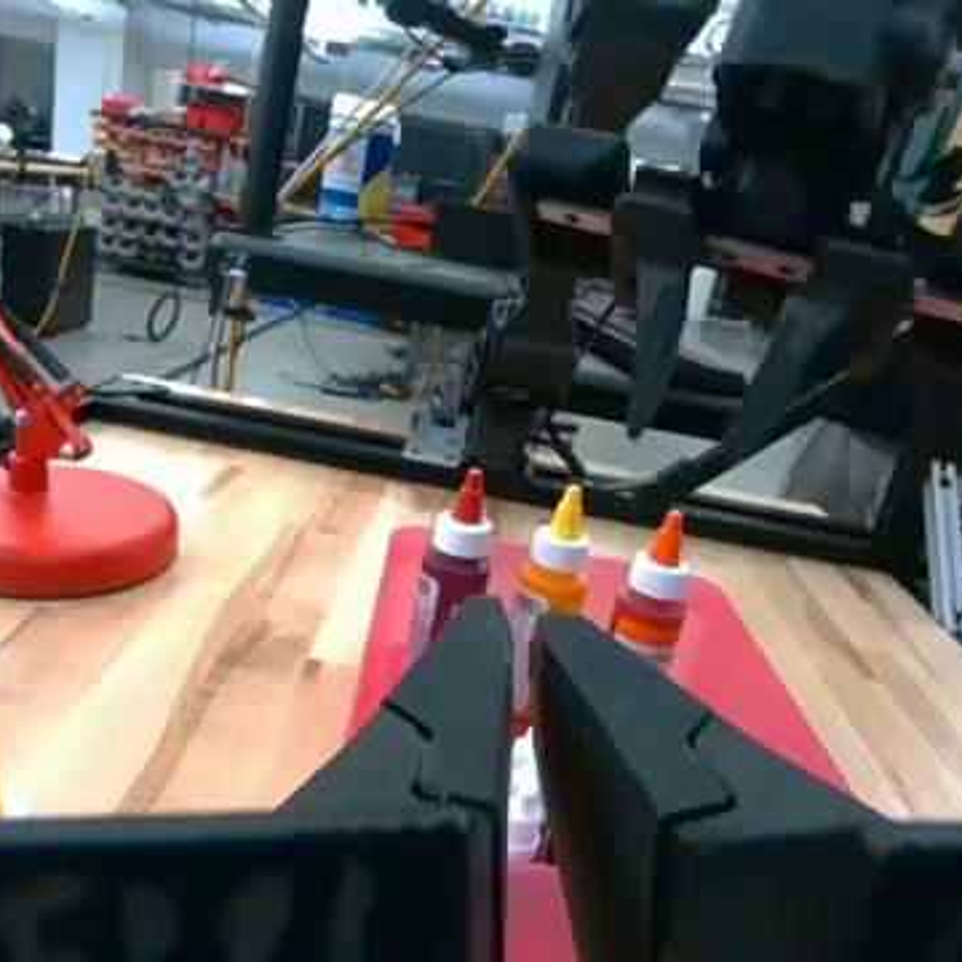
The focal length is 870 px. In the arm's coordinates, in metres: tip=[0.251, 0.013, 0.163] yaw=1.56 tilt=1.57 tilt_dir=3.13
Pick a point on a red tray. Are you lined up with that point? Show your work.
Red tray: pixel (720, 666)
Going straight down, the gripper lands: below the image
Error right in the image ≈ 0.172 m
Error up in the image ≈ 0.328 m
Image right, in the arm's axes = (cos(yaw), sin(yaw)) = (cos(1.56), sin(1.56)) = (0.011, 1.000)
Image up, in the arm's axes = (-sin(yaw), cos(yaw)) = (-1.000, 0.011)
Move = error right × image right + error up × image up = 0.172 × (0.011, 1.000) + 0.328 × (-1.000, 0.011) = (-0.326, 0.176) m
Target = tip + move = (0.251, 0.013) + (-0.326, 0.176) = (-0.075, 0.189) m
Distance to move = √((-0.326)² + 0.176²) = 0.370 m
Lined up (within 0.02 m)? 0.370 ≥ 0.02, so no
